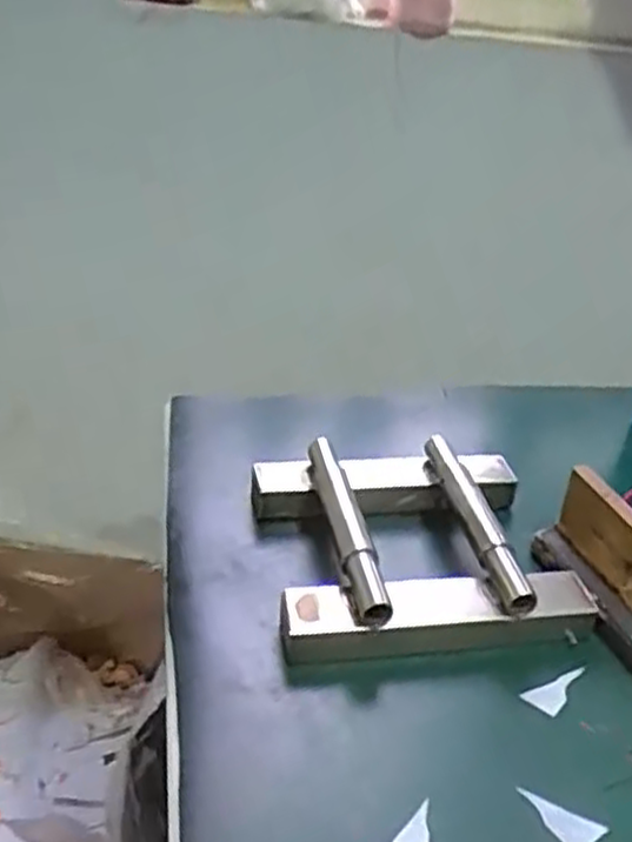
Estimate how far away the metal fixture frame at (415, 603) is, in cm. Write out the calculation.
Edge pixels: (280, 610), (599, 610)
Real span ≈ 21.6 cm
Span in the image = 599 - 280 = 319 px
Focal length ≈ 860 px
Depth = focal length · real span / span in the image = 860 · 21.6 / 319 = 58.2 cm
